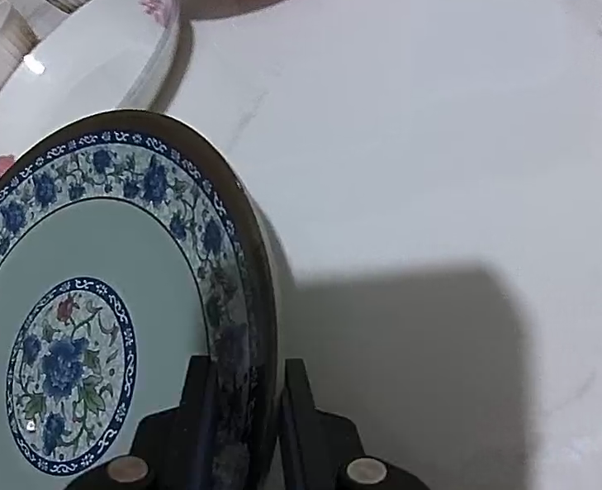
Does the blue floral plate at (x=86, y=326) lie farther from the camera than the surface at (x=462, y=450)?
yes
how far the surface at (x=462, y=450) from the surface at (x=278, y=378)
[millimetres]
57 mm
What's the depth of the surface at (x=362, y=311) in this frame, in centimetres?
15.6 cm
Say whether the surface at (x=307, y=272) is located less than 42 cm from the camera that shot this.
yes
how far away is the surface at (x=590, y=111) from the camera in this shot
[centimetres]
14.9 cm
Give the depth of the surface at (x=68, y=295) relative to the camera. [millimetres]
175 mm
